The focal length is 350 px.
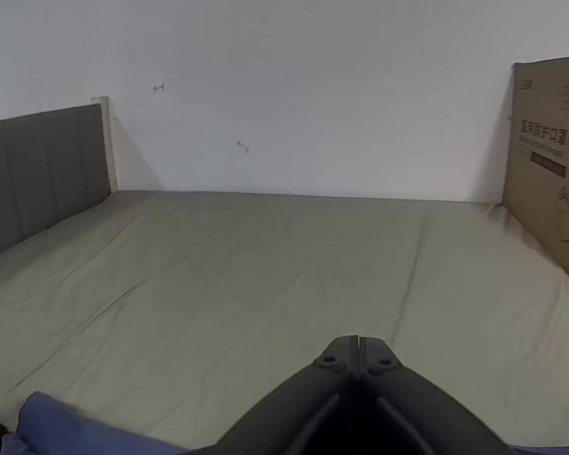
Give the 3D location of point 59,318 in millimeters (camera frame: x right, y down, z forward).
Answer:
(-420, 170, 553)

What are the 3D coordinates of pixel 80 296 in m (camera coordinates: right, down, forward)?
(-0.412, 0.142, 0.621)

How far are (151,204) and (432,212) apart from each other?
3.059 ft

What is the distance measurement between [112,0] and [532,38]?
5.224ft

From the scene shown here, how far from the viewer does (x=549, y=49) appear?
2.688 feet

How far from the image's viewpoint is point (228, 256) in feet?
2.55

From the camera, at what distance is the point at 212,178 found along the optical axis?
1.28m

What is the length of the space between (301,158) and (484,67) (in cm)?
69.9

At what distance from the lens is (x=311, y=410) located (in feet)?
0.25

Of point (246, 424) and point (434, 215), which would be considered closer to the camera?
point (246, 424)

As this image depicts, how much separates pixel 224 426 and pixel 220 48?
1.12 m

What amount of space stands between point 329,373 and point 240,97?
1.17 meters

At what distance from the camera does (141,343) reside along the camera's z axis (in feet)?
1.66

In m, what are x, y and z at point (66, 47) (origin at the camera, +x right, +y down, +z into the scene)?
(-1.011, -0.744, 1.226)

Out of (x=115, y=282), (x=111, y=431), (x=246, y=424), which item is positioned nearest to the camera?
(x=246, y=424)

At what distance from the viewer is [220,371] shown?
45.2 cm

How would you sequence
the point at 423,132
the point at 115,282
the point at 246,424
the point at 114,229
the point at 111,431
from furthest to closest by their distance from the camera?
the point at 423,132
the point at 114,229
the point at 115,282
the point at 111,431
the point at 246,424

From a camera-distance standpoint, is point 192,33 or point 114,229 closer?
point 114,229

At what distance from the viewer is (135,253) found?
808 mm

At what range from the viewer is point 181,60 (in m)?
1.14

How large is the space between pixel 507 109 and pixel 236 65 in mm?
945

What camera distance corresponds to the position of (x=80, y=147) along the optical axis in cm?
113.8

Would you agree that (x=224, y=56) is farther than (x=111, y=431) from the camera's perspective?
Yes
